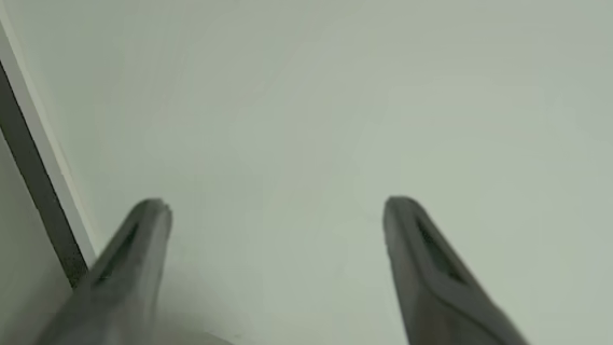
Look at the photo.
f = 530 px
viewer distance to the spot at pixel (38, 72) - 25.1 inches
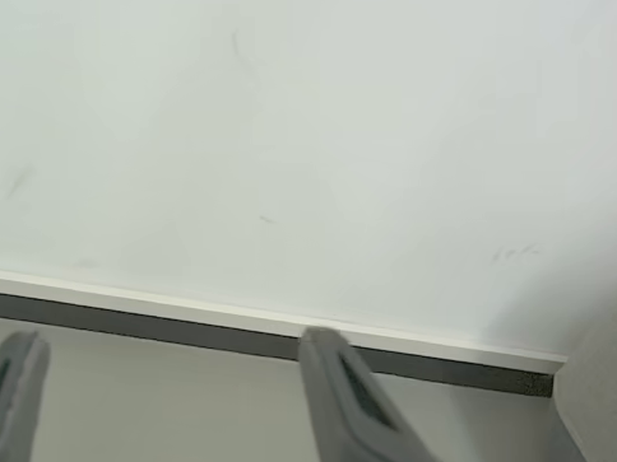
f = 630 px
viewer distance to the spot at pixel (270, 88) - 25.2 inches
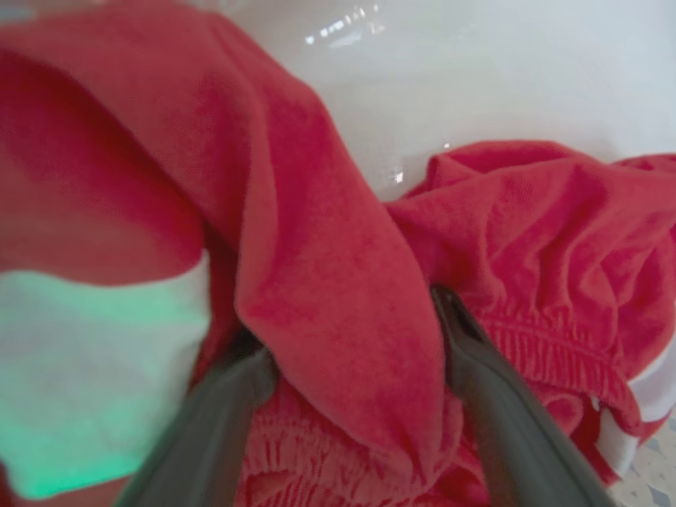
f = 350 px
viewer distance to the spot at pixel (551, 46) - 4.5 inches
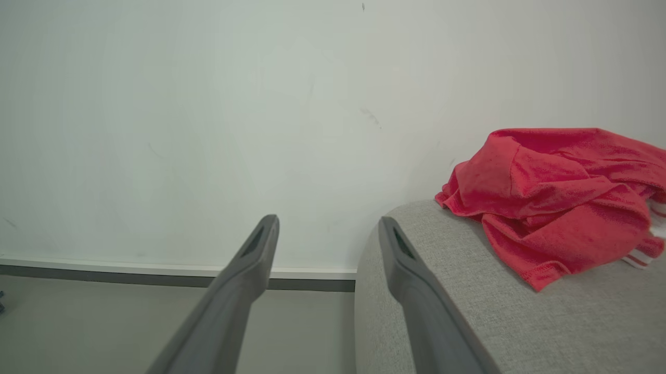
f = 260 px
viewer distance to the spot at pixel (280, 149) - 19.0 inches
